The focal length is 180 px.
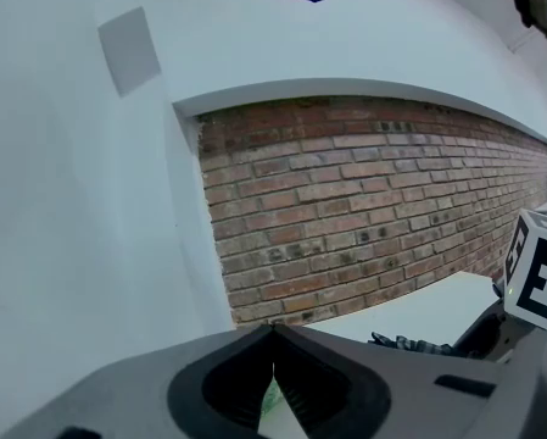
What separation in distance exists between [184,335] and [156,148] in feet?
1.525

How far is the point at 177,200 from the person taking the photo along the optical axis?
42.0cm

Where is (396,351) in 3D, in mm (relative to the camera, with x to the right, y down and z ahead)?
(57, 59, 62)

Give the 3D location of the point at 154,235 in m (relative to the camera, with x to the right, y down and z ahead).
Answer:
(-0.276, 0.034, 0.380)

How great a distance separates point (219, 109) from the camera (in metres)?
0.570

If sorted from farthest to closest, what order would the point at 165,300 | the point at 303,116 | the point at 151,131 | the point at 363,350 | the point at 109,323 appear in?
the point at 303,116 > the point at 151,131 > the point at 165,300 > the point at 109,323 > the point at 363,350

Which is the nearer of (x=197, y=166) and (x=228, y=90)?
(x=228, y=90)

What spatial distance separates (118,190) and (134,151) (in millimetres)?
107

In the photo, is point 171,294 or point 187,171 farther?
point 187,171

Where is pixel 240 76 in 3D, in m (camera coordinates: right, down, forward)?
(-0.096, -0.432, 0.478)

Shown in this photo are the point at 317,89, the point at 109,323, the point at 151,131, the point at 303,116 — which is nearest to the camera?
the point at 109,323

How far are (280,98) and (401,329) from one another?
28.86 inches

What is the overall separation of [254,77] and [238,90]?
62mm

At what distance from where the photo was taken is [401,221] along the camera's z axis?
24.86 inches

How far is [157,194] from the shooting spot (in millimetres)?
391

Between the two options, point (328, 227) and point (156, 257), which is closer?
point (156, 257)

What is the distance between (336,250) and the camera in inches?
24.00

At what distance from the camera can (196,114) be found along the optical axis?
0.560 m

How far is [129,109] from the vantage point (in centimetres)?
40.5

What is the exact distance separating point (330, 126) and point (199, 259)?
646 mm

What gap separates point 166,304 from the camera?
0.366 meters

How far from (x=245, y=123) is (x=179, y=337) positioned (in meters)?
0.696

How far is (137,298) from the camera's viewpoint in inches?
13.99
